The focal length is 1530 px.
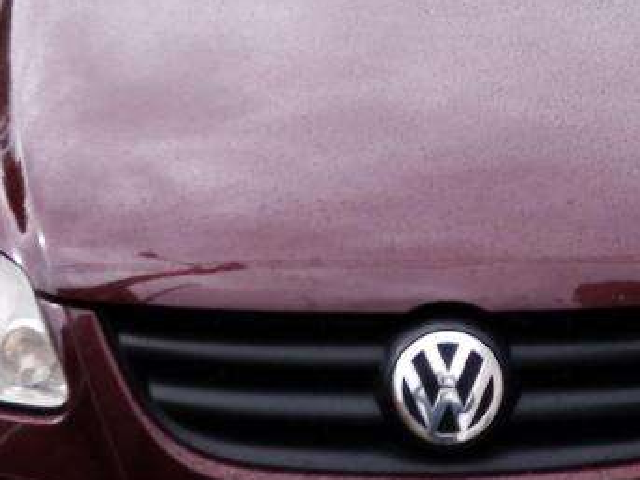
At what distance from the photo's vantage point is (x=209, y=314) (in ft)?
6.31

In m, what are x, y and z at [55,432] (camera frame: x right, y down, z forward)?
(-0.32, 0.24, 1.95)

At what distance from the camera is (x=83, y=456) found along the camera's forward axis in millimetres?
1940

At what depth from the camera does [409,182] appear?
2.04 m

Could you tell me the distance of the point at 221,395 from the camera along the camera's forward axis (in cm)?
193

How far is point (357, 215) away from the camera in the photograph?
6.51ft

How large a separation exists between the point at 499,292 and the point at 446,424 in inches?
6.9

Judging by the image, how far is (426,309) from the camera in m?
1.90

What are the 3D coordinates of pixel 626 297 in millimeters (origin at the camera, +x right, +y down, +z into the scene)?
(381, 73, 1888)

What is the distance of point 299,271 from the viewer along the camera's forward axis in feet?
6.29

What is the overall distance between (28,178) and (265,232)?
375 millimetres

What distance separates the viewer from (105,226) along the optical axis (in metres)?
2.01

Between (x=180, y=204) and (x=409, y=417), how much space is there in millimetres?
421

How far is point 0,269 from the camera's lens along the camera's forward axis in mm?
2047

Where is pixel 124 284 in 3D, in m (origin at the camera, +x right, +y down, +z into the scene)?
(-0.24, 0.05, 1.95)
